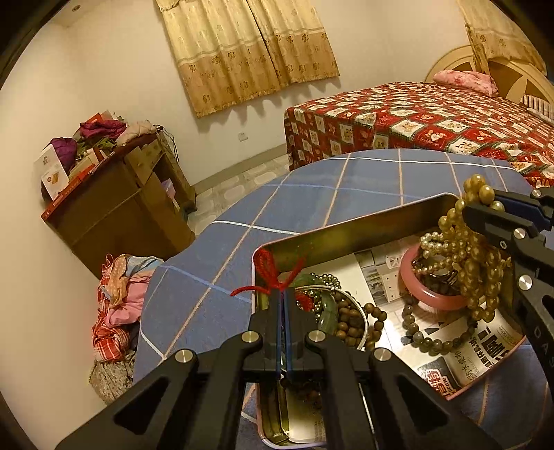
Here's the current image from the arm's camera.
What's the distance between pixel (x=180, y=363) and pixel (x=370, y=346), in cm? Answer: Roughly 12.3 cm.
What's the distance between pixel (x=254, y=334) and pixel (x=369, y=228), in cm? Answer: Roughly 14.0 cm.
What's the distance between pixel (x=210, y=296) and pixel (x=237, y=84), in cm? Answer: Roughly 194.9 cm.
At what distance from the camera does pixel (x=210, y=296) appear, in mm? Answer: Roughly 204 mm.
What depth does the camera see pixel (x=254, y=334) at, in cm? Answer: Roughly 7.8 cm.
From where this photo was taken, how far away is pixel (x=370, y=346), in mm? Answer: Roughly 126 mm.
